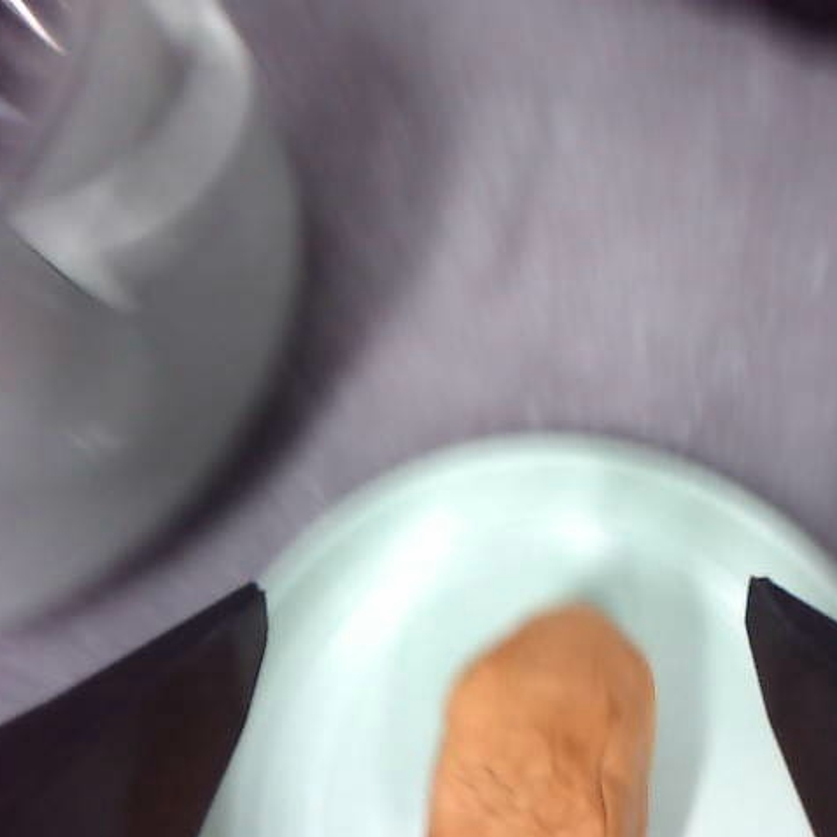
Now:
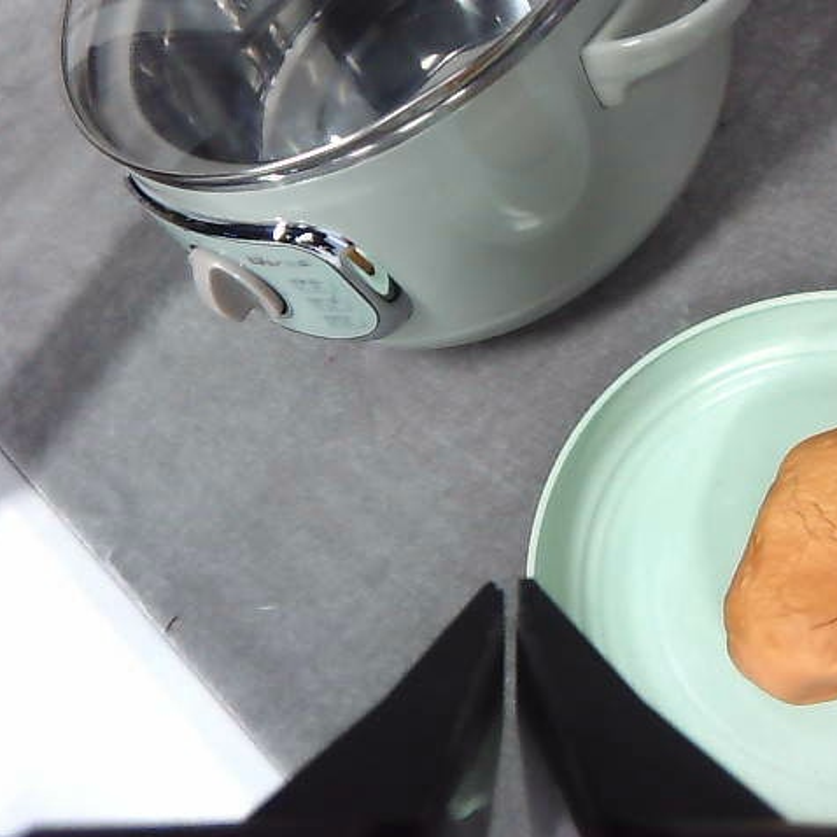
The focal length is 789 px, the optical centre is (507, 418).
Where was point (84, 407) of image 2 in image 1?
out of view
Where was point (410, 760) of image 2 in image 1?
on the gripper
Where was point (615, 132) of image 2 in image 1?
[136, 329]
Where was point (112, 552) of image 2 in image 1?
out of view
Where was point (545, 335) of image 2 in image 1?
[151, 560]
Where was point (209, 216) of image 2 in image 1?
out of view
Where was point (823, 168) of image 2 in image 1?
[433, 301]
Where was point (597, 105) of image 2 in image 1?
[92, 307]
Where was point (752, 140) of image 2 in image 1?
[352, 279]
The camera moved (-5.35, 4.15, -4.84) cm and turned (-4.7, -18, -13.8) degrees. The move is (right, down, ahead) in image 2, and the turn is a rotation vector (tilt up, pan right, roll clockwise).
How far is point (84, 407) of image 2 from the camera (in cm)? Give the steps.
Same point in image 1: out of view, so can't triangulate
Estimated depth ≈ 43.7 cm
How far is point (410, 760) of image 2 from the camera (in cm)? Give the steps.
Same point in image 1: it moves with the camera, so can't triangulate
Estimated depth ≈ 7.6 cm
